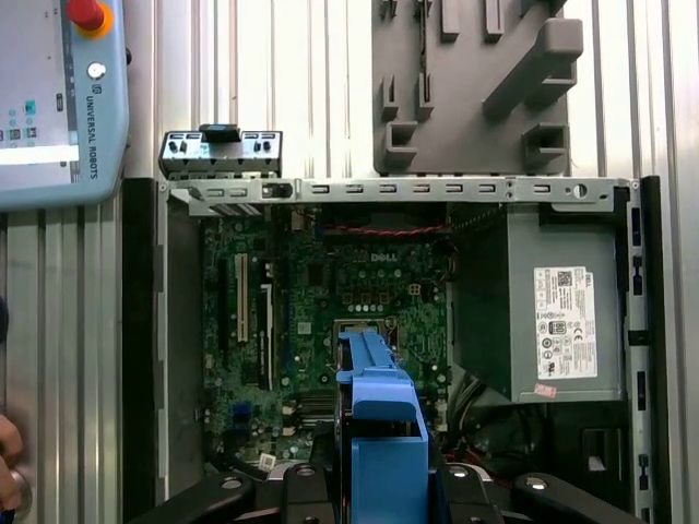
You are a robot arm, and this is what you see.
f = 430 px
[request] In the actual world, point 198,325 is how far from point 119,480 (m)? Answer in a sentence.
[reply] A straight line from point 198,325 to point 119,480 would be 0.194 meters long.
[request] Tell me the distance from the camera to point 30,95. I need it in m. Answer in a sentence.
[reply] By my estimate, point 30,95 is 0.416 meters from the camera.
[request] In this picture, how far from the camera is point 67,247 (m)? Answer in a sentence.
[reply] The distance from the camera to point 67,247 is 0.444 meters.
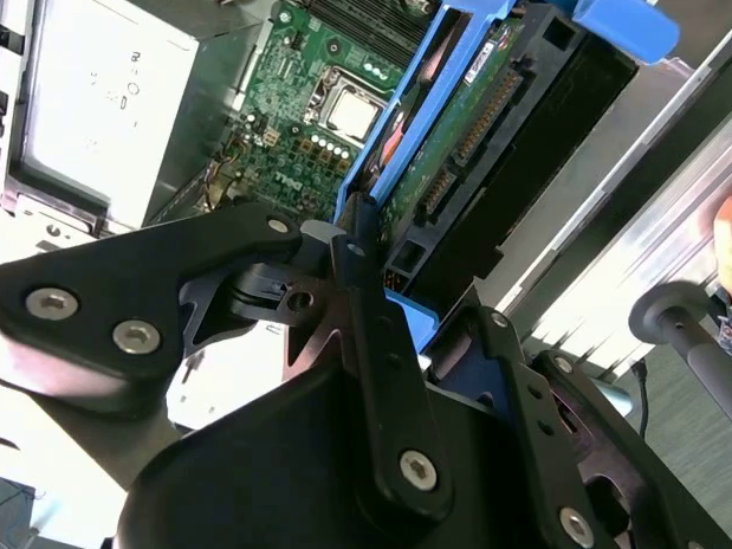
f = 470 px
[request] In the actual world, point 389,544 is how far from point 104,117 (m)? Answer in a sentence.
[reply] A straight line from point 389,544 to point 104,117 would be 0.286 meters long.
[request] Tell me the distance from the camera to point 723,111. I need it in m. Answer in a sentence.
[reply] By my estimate, point 723,111 is 0.239 meters from the camera.
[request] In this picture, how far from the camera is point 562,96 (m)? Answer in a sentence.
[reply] The distance from the camera to point 562,96 is 0.111 meters.
